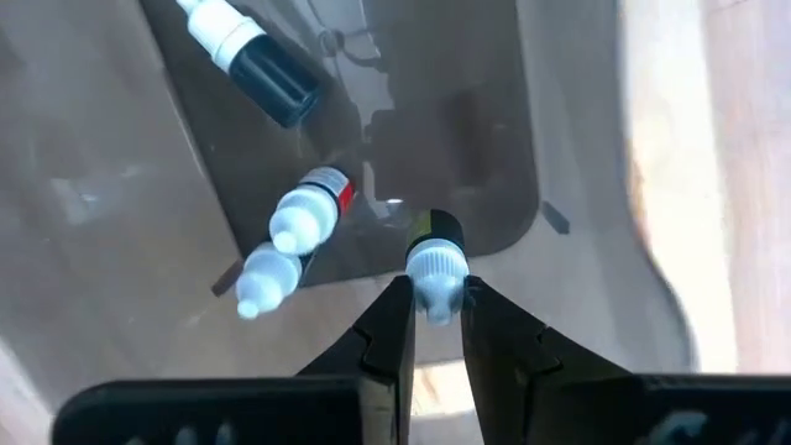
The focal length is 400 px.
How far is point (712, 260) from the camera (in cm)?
15.2
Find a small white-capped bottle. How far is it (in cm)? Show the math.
Position in the image: (438, 270)
Edges: (406, 267), (467, 267)
Apparent span = 467 − 406 = 61 px
Real span ≈ 1.7 cm
Distance from the camera = focal length × real span / apparent span = 400 × 1.7 / 61 = 11.1 cm
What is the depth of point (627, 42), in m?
0.127
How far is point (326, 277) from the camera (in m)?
0.165
